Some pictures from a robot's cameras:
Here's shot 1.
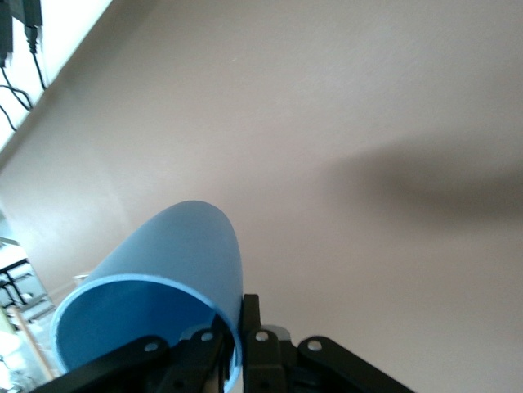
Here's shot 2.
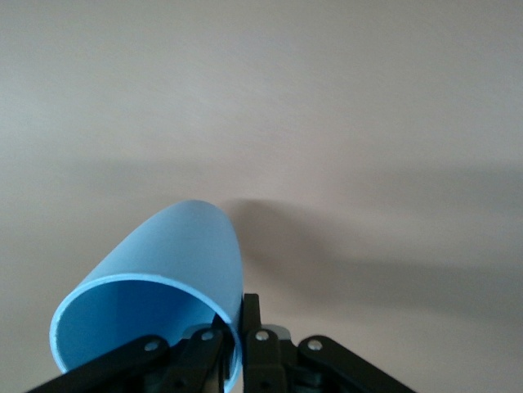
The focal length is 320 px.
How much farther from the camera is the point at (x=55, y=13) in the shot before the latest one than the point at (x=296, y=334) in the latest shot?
23.7 cm.
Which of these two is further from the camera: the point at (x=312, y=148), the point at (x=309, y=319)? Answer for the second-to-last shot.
The point at (x=309, y=319).
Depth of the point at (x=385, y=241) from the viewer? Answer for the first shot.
Approx. 33.9 cm.
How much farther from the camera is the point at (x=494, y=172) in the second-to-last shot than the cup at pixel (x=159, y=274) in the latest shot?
15.1 cm.
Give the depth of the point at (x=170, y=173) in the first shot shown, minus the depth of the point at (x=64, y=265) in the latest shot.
17.6 cm.
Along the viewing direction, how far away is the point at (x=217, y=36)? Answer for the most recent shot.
Approx. 24.1 cm.
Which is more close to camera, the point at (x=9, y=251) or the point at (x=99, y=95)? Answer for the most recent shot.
The point at (x=99, y=95).
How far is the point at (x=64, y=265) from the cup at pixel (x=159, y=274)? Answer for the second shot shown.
Approx. 27.3 cm.
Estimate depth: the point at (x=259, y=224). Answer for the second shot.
Approx. 26.2 cm.
